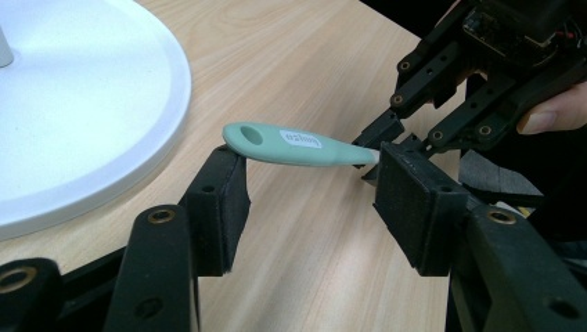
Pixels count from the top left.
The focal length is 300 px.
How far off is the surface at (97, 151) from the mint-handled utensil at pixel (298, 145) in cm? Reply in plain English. 11.5 centimeters
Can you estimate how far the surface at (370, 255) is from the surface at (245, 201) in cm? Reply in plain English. My estimate is 11.9 centimeters.
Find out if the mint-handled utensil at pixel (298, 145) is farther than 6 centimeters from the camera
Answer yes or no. yes
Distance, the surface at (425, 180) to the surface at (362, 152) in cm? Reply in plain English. Close to 5.8 centimeters.
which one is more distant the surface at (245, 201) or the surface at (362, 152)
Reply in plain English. The surface at (362, 152), by depth.
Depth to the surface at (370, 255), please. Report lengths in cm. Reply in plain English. Around 18.8 centimeters.
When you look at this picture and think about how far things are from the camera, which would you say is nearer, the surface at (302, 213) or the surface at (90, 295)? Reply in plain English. the surface at (90, 295)
